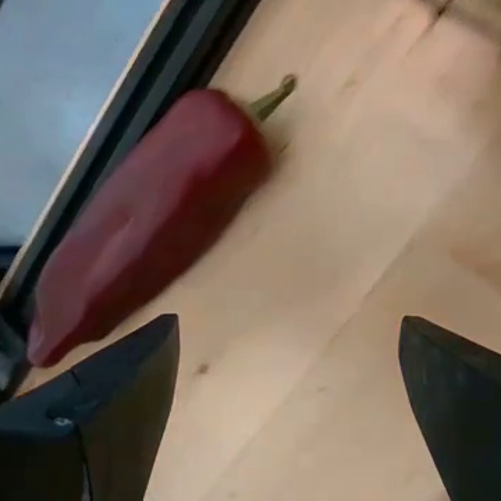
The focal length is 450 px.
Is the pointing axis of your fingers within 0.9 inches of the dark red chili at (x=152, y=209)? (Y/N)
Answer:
N.
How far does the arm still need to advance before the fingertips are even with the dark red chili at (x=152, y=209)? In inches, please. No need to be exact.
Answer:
~2 inches.
